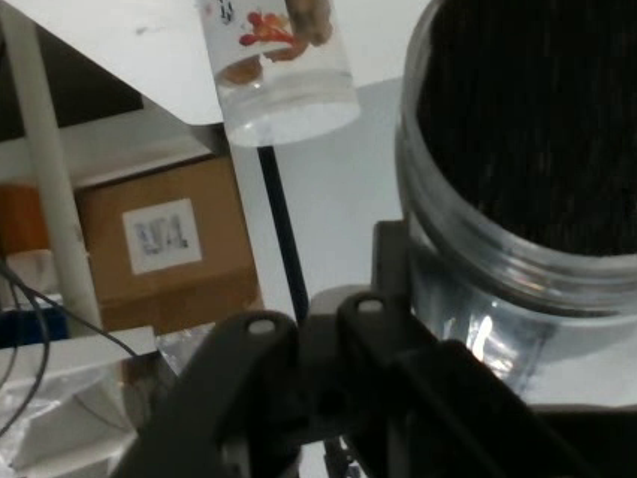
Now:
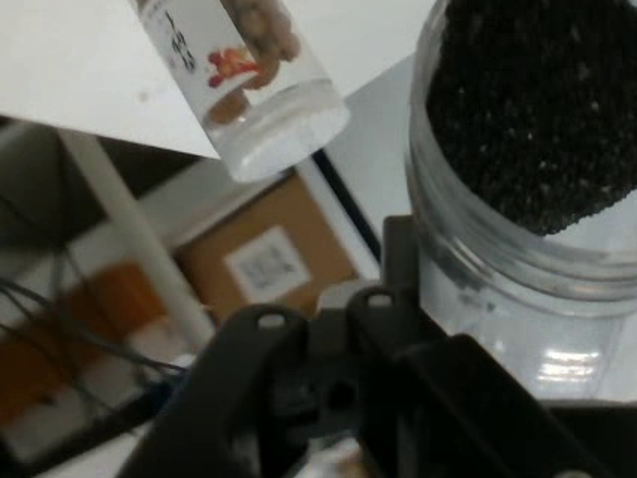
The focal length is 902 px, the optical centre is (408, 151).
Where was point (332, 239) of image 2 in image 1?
[238, 229]
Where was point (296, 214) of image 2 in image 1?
[208, 194]
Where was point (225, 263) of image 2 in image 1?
[121, 218]
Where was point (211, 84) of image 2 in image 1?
[242, 41]
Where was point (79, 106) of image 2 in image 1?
[79, 19]
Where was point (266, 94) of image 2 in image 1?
[288, 69]
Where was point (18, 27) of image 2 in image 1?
out of view
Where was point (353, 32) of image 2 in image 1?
[352, 39]
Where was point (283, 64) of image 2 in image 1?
[310, 47]
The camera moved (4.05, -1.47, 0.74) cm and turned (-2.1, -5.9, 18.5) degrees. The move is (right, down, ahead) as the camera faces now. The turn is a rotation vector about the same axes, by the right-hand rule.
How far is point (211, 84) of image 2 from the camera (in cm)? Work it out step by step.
In image 1: (242, 41)
Lens distortion: small
Without the rotation = (242, 41) rotated by (2.1, 5.9, -18.5) degrees = (303, 53)
Shift in x = 303 − 211 = 92 px
Pixels from centre = 303 − 408 = -105 px
Depth = (focal length × move right − pixels from centre × move ahead) ÷ shift = (902 × 4.05 − (-105) × 0.74) ÷ 92 = (3653.1 − (-77.7)) ÷ 92 = 3730.8 ÷ 92 = 40.6 cm
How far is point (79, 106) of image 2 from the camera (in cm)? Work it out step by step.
In image 1: (79, 19)
Lens distortion: small
Without the rotation = (79, 19) rotated by (2.1, 5.9, -18.5) degrees = (149, 84)
Shift in x = 149 − 79 = 70 px
Pixels from centre = 149 − 408 = -259 px
Depth = (focal length × move right − pixels from centre × move ahead) ÷ shift = (902 × 4.05 − (-259) × 0.74) ÷ 70 = (3653.1 − (-191.66)) ÷ 70 = 3844.76 ÷ 70 = 54.9 cm
